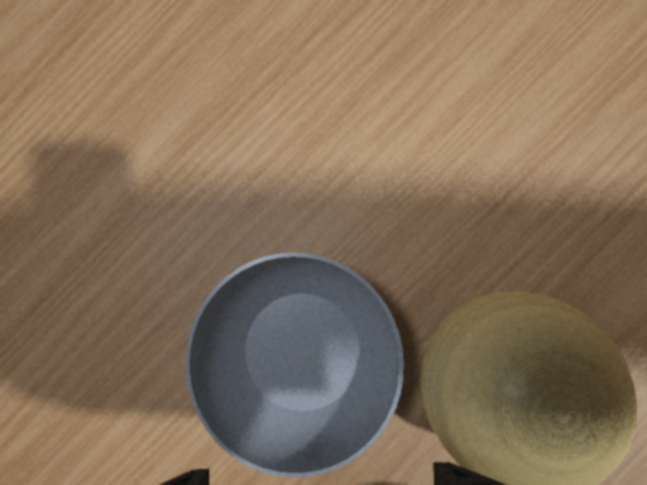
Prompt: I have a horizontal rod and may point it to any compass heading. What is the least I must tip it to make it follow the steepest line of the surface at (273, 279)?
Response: 52°.

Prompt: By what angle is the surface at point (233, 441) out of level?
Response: 79°.

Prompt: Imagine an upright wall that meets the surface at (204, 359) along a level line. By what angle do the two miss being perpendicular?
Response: 69°.

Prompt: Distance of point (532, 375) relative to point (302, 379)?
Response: 9.6 cm.

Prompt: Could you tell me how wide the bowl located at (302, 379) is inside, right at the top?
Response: 7.9 cm.

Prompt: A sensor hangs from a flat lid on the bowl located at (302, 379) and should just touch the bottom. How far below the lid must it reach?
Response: 2.6 cm.

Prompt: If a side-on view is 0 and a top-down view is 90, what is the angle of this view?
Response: 83°.

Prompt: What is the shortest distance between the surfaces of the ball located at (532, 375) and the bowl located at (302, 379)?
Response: 0.6 cm.

